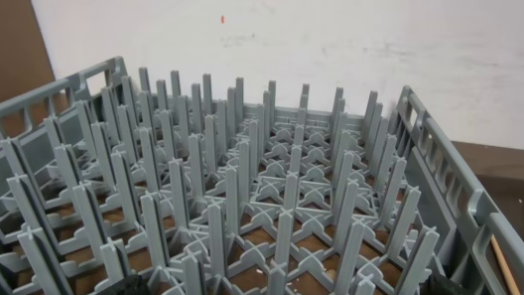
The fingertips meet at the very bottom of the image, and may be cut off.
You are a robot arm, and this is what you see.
(1) Is the gripper currently to the right of the grey dish rack at (x=324, y=155), so that it must move left? Yes or no?
Solution: No.
(2) Along the approach direction, how far is the grey dish rack at (x=324, y=155) past the fingertips (inches)? Digits only.
Solution: 14.5
